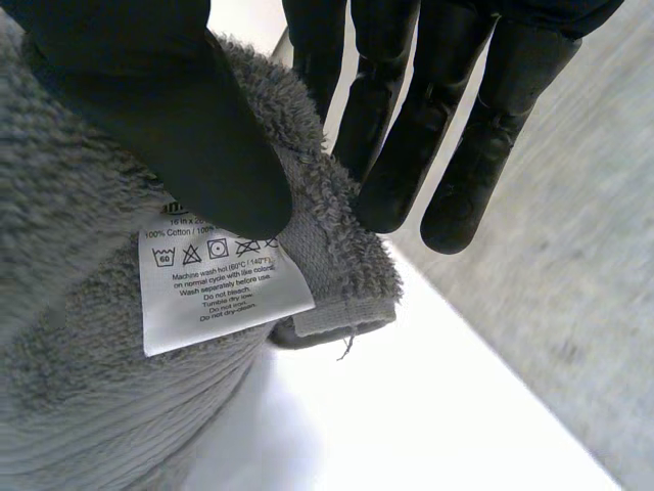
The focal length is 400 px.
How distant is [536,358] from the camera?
517 mm

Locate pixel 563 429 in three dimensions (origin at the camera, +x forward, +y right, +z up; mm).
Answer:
(489, 295, -229)

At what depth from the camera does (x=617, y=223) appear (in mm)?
472

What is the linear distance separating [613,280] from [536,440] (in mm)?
206

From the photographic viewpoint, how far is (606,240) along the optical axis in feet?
1.569

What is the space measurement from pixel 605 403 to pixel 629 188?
0.253m

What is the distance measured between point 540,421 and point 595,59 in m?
0.448

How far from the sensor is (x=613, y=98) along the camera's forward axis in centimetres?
48.2

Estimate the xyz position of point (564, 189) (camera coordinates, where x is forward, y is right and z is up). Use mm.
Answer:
(510, 307, 67)

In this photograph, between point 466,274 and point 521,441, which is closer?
point 521,441

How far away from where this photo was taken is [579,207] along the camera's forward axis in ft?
1.632

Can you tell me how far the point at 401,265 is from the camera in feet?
2.030

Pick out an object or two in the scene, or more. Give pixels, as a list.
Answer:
- white care label (215, 281)

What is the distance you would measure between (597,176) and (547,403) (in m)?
0.290

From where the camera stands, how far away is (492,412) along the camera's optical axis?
42.5 centimetres

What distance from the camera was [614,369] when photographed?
46.4cm

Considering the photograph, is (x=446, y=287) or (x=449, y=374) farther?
(x=446, y=287)
